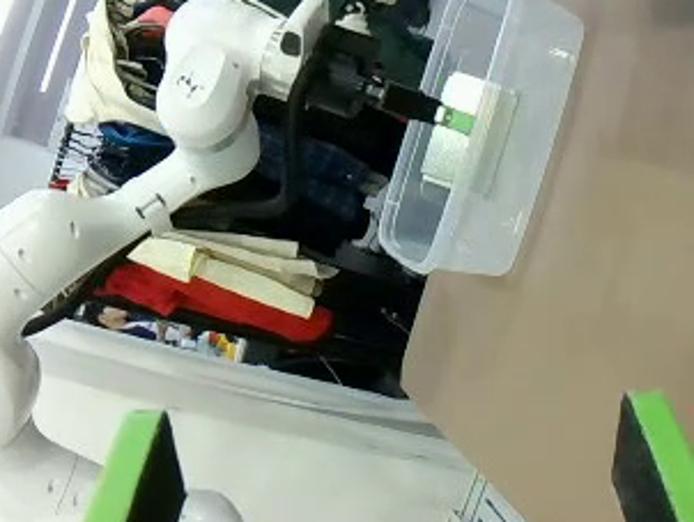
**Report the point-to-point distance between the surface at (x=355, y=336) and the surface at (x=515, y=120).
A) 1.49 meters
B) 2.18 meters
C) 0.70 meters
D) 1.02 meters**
A) 1.49 meters

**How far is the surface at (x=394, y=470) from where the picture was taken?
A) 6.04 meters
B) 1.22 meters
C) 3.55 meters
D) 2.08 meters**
D) 2.08 meters

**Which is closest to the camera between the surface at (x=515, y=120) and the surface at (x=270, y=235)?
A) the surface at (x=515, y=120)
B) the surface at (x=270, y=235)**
A) the surface at (x=515, y=120)

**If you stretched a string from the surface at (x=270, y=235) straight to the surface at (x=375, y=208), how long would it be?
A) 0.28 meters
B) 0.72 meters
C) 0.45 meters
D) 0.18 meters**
A) 0.28 meters

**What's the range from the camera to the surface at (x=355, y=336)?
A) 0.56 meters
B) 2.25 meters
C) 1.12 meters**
B) 2.25 meters

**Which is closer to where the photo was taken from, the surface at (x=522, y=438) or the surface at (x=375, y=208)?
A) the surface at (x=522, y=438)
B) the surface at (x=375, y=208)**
A) the surface at (x=522, y=438)

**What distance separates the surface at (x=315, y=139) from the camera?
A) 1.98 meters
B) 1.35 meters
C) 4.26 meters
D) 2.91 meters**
A) 1.98 meters

